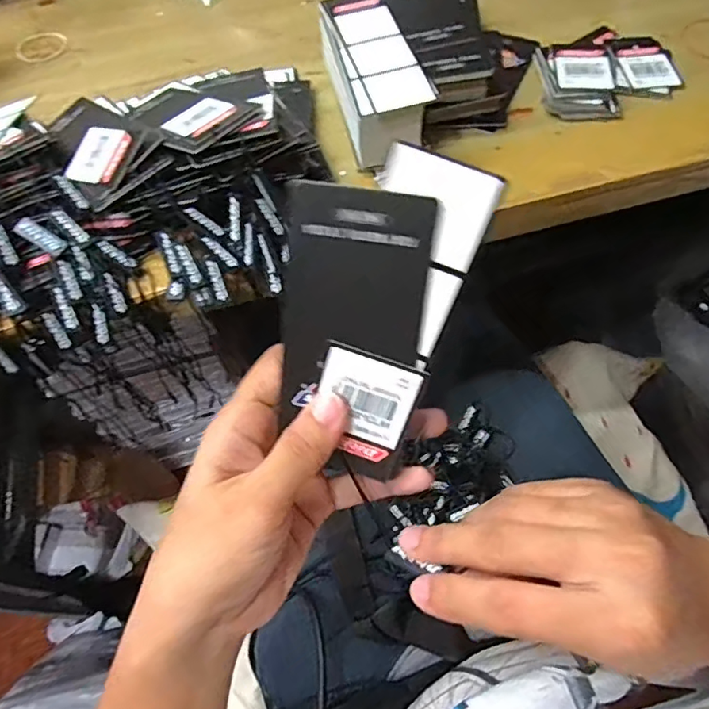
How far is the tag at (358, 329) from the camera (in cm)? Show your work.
Edge pixels: (371, 189), (354, 472)
Actual size ~ 10.2 cm
Size in pixels = sqrt((371 - 354)**2 + (472 - 189)**2) = 284 px
Focal length ~ 550 px
Depth = focal length * actual size / size in pixels = 550 * 10.2 / 284 = 19.8 cm
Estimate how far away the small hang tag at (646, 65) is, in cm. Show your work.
Edge pixels: (610, 42), (683, 86)
Actual size ~ 5.9 cm
Size in pixels = sqrt((683 - 610)**2 + (86 - 42)**2) = 85 px
Depth = focal length * actual size / size in pixels = 550 * 5.9 / 85 = 38.2 cm
